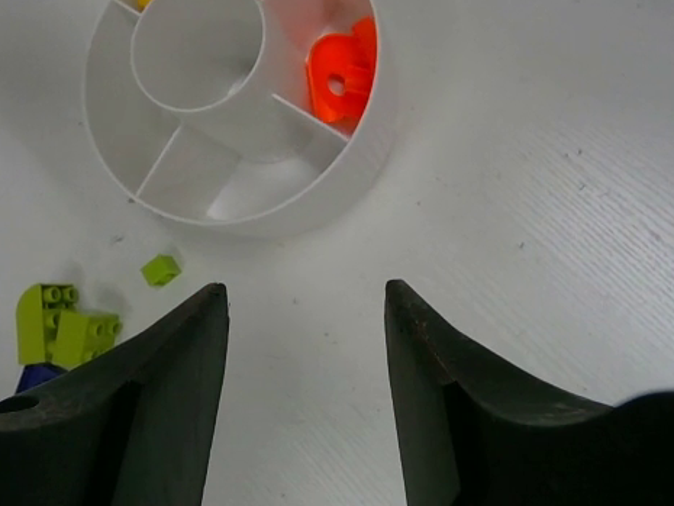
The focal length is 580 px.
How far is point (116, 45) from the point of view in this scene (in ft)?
0.93

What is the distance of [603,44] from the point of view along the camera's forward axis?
307 millimetres

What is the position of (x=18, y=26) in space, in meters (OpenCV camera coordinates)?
(-0.232, -0.164, 0.399)

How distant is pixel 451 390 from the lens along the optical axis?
79 millimetres

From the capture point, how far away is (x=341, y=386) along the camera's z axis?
328 mm

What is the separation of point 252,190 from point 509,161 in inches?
5.87

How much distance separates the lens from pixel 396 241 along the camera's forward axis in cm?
32.6

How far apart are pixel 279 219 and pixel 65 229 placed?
0.19 m

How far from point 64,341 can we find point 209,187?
125mm

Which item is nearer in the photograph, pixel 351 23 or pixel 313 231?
pixel 351 23

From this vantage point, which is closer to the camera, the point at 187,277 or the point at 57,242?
the point at 187,277

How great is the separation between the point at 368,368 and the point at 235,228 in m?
0.12

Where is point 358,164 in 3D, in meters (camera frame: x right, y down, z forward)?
(0.010, -0.042, 0.271)

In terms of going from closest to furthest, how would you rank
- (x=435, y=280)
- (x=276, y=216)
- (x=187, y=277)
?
(x=276, y=216) < (x=435, y=280) < (x=187, y=277)

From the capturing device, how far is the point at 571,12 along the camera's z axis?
0.31 m

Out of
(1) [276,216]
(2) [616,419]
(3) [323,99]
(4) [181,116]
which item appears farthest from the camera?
(3) [323,99]

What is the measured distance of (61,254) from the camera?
1.236 feet

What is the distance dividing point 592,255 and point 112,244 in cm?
28.7

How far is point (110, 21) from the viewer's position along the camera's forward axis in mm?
279

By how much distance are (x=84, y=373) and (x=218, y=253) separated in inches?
10.43

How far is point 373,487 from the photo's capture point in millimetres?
319

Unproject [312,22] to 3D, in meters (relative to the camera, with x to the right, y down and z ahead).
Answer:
(-0.014, -0.126, 0.305)

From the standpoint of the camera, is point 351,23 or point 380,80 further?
point 351,23
